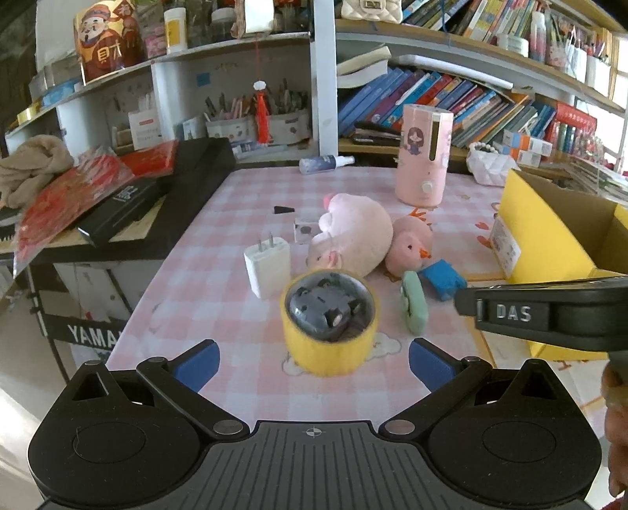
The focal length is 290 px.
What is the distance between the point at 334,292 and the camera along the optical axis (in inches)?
10.04

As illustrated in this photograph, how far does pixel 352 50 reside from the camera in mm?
623

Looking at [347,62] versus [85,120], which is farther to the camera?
[85,120]

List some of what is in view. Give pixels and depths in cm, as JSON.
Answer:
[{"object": "tall pink humidifier", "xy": [423, 157], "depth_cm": 41.1}, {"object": "small spray bottle", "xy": [324, 163], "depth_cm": 57.4}, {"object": "yellow tape roll", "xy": [330, 345], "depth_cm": 21.1}, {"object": "dark toy car", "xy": [320, 308], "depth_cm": 23.0}, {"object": "white plug adapter", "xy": [268, 266], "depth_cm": 28.8}]

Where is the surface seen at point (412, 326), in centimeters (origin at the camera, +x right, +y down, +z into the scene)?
(9.1, 5.3, 26.0)

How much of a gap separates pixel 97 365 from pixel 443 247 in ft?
1.288

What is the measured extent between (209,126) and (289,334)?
0.733 m

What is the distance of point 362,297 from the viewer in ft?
0.825

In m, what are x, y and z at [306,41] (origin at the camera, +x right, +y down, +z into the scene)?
(-0.022, -0.556, 0.551)

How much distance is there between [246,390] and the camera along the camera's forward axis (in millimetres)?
223

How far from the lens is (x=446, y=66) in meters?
0.498

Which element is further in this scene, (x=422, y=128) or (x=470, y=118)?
(x=470, y=118)

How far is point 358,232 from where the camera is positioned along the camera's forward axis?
29.2 centimetres

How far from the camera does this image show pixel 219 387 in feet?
0.738

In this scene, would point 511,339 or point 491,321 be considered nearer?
point 491,321

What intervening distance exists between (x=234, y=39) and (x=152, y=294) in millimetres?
576

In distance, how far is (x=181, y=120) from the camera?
69.4 centimetres

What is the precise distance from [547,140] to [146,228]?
1010 mm
